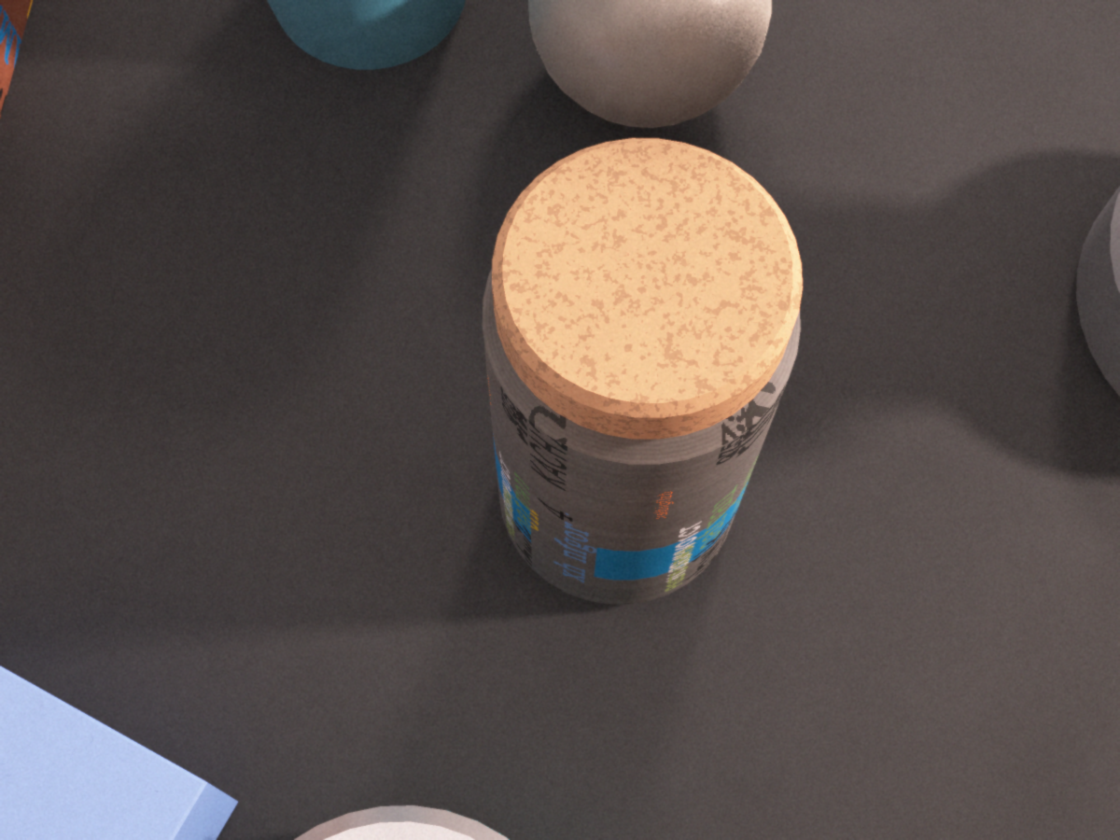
[request] In this picture, how far from the camera is the jar at column 635, row 361, in cm?
[reply] Estimated at 26.8 centimetres.
[request] Estimate how far the jar at column 635, row 361 lies from pixel column 965, row 163 in the physical scene. Measure in cm.
[reply] Just about 20.8 centimetres.
[request] Does pixel column 535, row 460 lie beyond 40 centimetres of the camera? Answer yes or no.
[reply] no
[request] Need depth of pixel column 685, row 165 from the camera. Measure in cm.
[reply] Looks like 28.2 centimetres.
[request] Length of the straight line joining pixel column 531, row 566 and pixel column 602, row 277, in cm?
[reply] About 12.8 centimetres.
